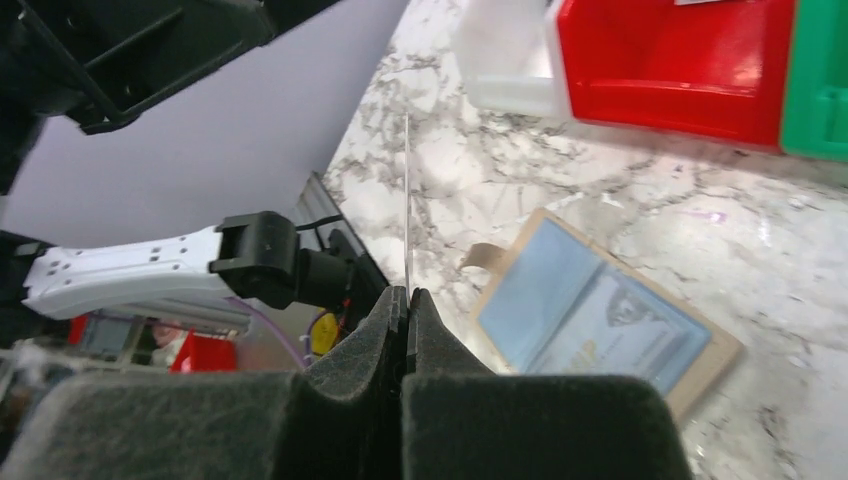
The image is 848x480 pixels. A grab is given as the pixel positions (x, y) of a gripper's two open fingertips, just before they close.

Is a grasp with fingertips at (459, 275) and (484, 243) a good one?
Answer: No

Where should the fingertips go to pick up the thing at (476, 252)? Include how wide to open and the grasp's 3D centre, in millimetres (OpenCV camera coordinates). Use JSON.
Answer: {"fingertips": [[478, 288], [507, 234]], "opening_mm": 48, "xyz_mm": [51, 15, 335]}

